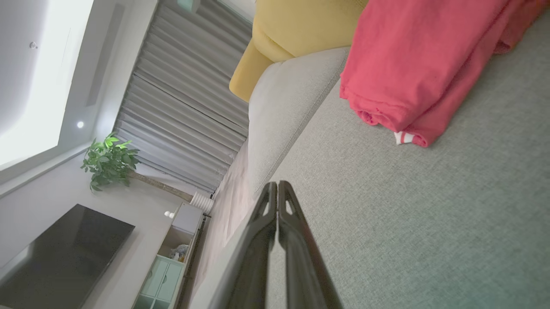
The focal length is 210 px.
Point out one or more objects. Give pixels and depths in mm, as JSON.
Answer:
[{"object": "television", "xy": [59, 253], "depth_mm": 1954}]

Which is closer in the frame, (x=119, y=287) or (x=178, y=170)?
(x=119, y=287)

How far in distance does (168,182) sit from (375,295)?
417.0cm

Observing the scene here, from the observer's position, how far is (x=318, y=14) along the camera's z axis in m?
0.573

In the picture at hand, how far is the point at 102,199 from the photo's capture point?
2.782 m

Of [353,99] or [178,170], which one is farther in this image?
[178,170]

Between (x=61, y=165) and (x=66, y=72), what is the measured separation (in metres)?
1.280

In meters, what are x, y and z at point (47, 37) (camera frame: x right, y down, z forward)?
(-2.347, -1.385, 2.017)

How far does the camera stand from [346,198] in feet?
0.692

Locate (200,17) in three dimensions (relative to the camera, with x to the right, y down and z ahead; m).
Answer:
(-1.095, -2.246, 3.026)

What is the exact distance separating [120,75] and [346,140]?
13.370 ft

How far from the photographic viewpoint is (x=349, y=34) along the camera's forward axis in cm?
55.2

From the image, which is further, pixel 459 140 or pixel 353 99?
pixel 353 99

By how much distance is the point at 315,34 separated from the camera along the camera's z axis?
0.728 m

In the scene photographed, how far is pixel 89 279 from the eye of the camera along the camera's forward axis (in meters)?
1.927

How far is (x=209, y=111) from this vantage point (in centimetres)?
360.1

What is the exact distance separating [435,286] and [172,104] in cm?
399.9

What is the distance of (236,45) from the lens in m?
3.226
